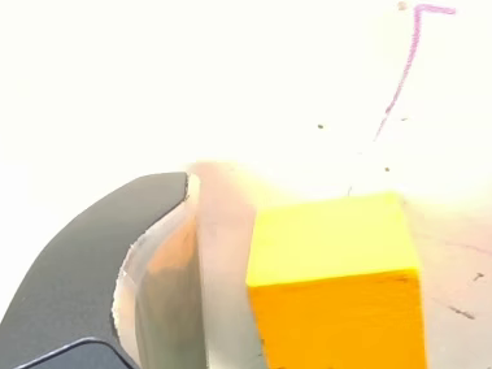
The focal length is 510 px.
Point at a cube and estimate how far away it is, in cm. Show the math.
Position in the image: (332, 282)
Opposite edges: (251, 304), (419, 290)
Span in the image = √((419 - 251)² + (304 - 290)²) = 169 px
True span ≈ 3.9 cm
Distance = focal length · true span / span in the image = 510 · 3.9 / 169 = 11.8 cm
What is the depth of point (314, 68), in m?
0.135
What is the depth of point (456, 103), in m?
0.133
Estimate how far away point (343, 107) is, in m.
0.139
